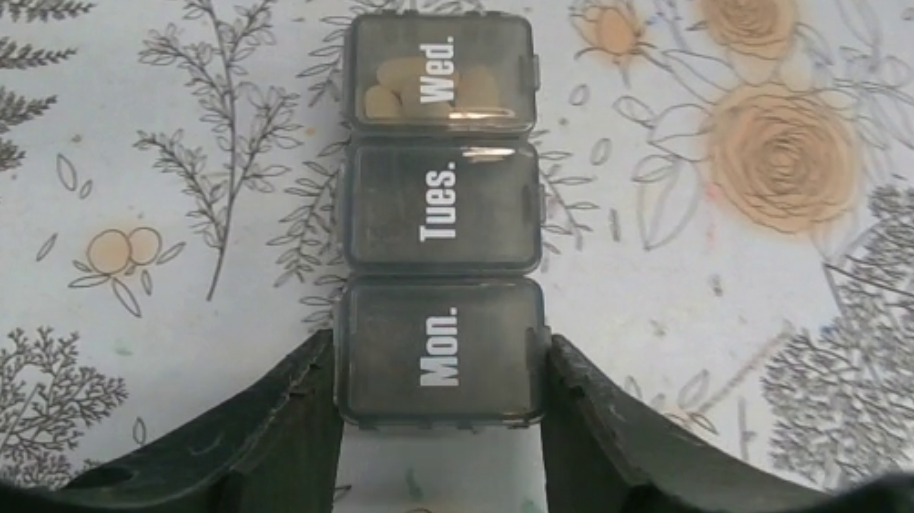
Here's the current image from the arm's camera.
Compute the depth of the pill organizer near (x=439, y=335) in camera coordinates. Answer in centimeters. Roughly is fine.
13 cm
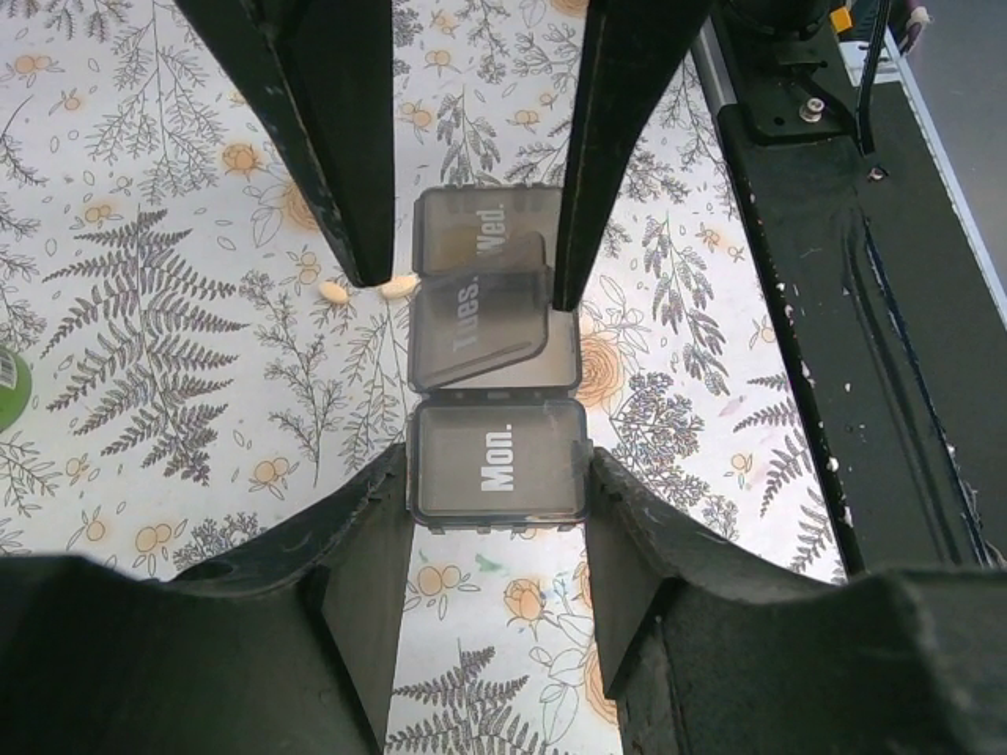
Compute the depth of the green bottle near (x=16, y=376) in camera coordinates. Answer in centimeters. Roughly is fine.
29 cm
